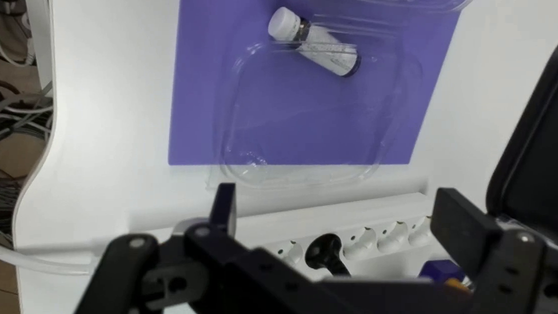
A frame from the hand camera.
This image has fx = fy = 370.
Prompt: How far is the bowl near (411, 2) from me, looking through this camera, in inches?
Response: 12.8 inches

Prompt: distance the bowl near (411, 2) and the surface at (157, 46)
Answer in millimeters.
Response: 221 millimeters

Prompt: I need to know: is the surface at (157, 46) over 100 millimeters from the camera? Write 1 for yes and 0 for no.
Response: 1

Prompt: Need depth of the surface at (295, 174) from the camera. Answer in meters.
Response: 0.354 meters

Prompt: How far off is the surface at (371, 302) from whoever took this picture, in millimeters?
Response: 89 millimeters

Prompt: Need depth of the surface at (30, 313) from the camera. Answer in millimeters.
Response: 291 millimeters

